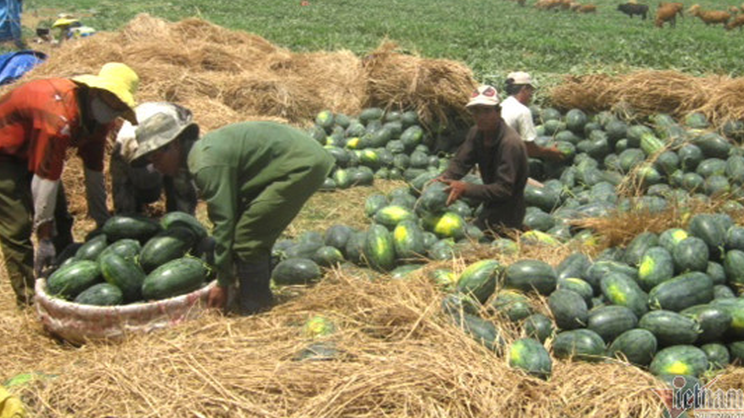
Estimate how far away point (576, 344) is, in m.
4.914
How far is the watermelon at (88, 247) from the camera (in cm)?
547.3
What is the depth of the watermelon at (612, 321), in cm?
507.8
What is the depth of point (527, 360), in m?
4.562
